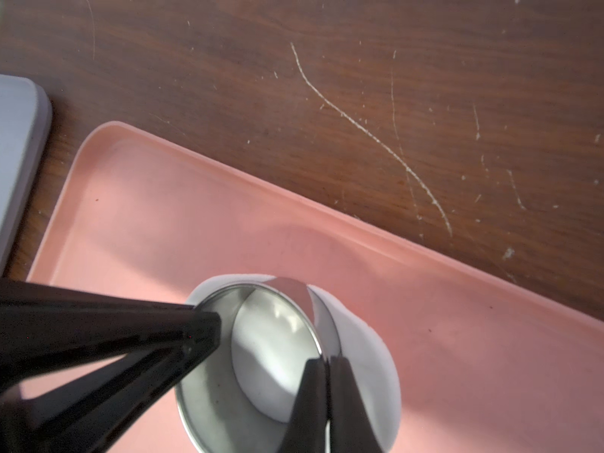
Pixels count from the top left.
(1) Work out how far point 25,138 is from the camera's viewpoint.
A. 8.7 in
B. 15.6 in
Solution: A
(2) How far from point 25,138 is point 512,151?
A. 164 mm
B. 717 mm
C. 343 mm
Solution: C
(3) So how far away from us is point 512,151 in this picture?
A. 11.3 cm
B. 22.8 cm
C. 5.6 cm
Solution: A
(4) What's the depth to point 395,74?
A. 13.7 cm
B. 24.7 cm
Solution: A
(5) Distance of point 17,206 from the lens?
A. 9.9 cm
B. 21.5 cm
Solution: B
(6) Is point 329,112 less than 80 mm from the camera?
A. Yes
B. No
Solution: B
